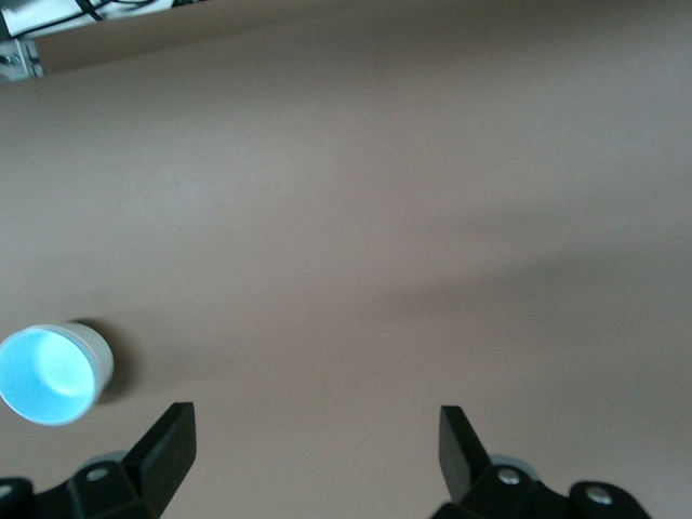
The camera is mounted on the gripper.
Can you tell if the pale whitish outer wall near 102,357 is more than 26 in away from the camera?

no

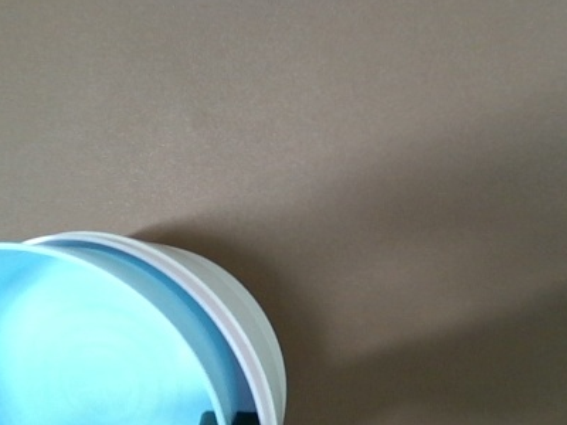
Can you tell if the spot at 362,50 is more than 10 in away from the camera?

no

